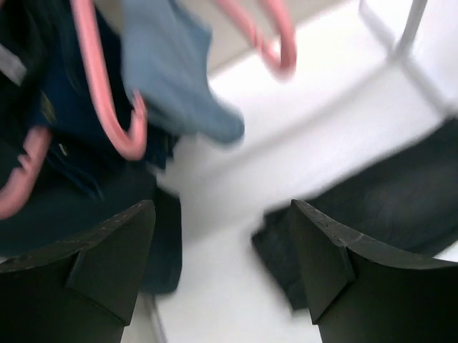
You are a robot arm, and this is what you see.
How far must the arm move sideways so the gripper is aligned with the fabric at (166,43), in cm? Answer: left 7.5
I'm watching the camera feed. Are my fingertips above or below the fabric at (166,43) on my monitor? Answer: below
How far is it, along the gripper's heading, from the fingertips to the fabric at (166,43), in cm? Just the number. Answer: 27.1
